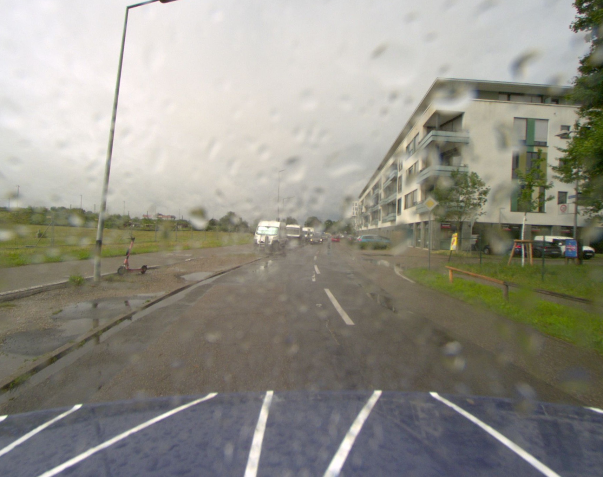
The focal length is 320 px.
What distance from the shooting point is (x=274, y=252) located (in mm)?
23752

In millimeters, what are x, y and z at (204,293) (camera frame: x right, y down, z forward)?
(-2646, 1481, 8424)

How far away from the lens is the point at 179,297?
7.75 m

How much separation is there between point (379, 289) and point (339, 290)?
1377mm

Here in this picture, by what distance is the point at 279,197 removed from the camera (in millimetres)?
35981

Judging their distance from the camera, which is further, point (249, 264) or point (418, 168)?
point (418, 168)

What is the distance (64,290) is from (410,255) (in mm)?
25813

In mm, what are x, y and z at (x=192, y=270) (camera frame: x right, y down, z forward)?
(-4421, 1290, 12489)

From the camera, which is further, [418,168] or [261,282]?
[418,168]

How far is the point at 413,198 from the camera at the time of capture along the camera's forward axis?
1704 inches

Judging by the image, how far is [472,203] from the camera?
28.6 metres

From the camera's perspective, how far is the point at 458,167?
34.0m

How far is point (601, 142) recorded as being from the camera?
12229 mm

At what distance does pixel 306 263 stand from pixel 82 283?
10.7m

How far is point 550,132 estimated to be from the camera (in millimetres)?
36441

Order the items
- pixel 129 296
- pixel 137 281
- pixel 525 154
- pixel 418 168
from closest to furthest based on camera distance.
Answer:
1. pixel 129 296
2. pixel 137 281
3. pixel 525 154
4. pixel 418 168

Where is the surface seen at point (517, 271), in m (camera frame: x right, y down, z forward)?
(8.89, 1.37, 14.40)

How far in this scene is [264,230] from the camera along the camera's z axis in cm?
2618

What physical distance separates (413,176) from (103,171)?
40.7 meters

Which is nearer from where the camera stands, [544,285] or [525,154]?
[544,285]

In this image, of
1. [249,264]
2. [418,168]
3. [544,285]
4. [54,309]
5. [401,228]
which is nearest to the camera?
[54,309]

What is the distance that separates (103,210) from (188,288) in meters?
3.12

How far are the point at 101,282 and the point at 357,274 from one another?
8932 millimetres
